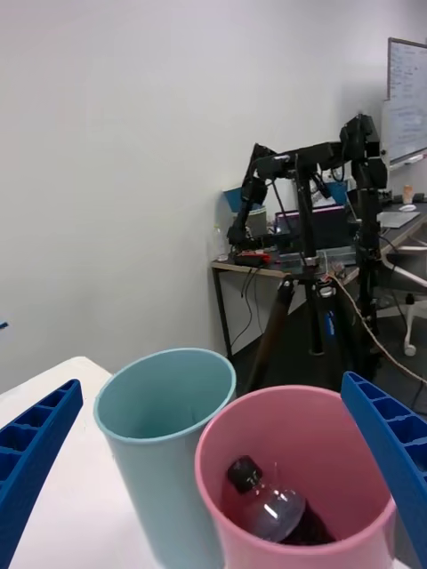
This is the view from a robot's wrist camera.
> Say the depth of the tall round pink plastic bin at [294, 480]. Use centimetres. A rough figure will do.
38
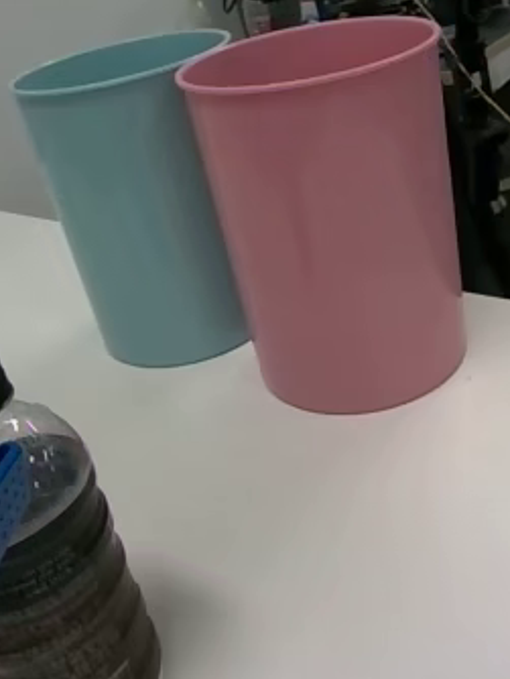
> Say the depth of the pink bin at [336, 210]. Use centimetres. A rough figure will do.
44
